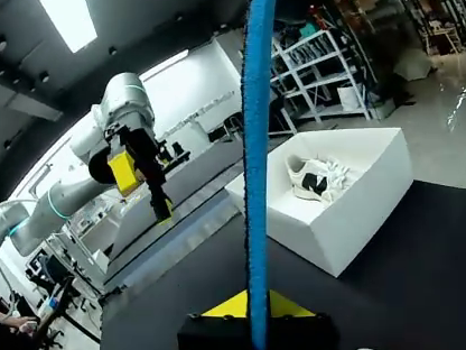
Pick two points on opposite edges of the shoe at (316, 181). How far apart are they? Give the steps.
Actual size ~ 10.2 cm
Edge pixels: (315, 199), (318, 159)
Apparent size = sqrt((318 - 315)**2 + (199 - 159)**2) = 40 px
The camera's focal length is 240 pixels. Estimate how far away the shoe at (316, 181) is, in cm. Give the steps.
Depth = focal length * actual size / apparent size = 240 * 10.2 / 40 = 61.2 cm
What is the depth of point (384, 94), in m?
2.669
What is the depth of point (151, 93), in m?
3.823
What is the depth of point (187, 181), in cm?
170.0
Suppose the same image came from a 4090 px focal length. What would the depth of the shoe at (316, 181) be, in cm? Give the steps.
Depth = focal length * actual size / apparent size = 4090 * 10.2 / 40 = 1043.0 cm
